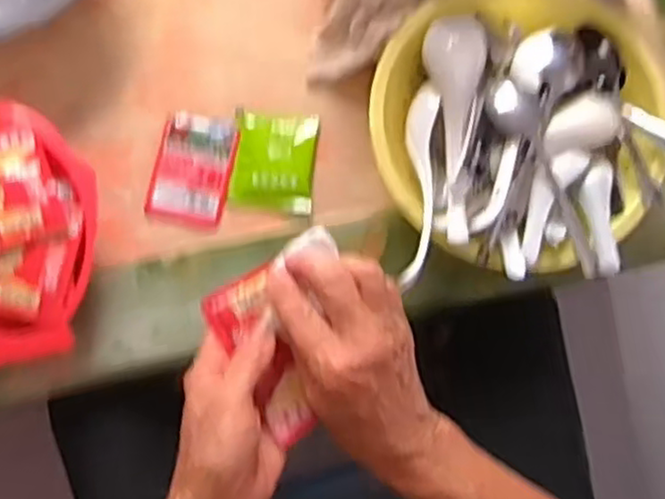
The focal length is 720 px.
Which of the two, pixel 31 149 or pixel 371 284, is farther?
pixel 31 149

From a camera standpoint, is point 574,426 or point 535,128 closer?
point 535,128

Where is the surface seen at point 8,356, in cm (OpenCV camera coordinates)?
(-26.8, 8.8, 59.2)

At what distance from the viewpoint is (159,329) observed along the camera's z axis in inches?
25.36

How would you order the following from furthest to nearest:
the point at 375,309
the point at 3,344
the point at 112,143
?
the point at 112,143 → the point at 3,344 → the point at 375,309

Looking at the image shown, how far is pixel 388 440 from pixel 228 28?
0.46m

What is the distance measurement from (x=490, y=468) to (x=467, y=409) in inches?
12.46

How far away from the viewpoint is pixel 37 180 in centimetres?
60.5

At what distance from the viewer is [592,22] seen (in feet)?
2.06

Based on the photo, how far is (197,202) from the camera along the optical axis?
0.66m

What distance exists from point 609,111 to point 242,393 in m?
0.41

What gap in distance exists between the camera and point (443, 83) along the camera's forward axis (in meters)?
0.61

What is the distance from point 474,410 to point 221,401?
38.7cm

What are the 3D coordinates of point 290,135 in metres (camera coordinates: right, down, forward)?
(-0.040, -0.106, 0.668)

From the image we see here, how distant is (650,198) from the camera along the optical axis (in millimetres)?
598

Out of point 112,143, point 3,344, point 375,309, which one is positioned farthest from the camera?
point 112,143

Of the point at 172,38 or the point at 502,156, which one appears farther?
the point at 172,38

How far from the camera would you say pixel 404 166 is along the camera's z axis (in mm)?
612

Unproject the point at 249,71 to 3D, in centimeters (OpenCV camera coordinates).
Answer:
(-8.0, -17.2, 68.8)

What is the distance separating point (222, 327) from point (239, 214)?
24.0cm

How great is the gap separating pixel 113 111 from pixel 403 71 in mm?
271

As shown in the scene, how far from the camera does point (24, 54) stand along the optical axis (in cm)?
70.1

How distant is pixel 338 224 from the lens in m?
0.66
